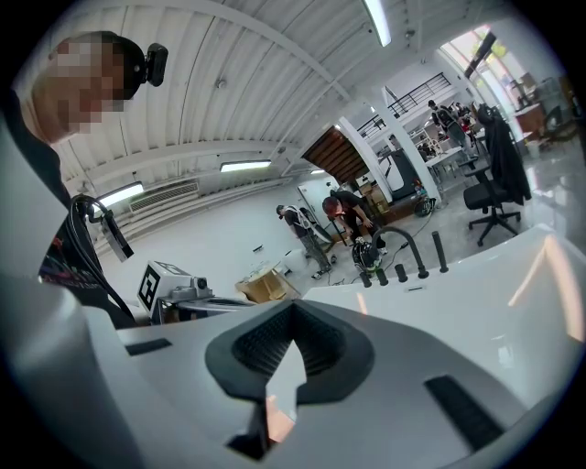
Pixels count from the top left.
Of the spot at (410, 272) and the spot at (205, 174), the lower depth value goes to the spot at (410, 272).
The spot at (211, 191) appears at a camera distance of 2.92 m.
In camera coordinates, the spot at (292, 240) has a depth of 4.03 m.
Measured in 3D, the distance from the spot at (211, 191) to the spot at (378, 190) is 3.74 m.
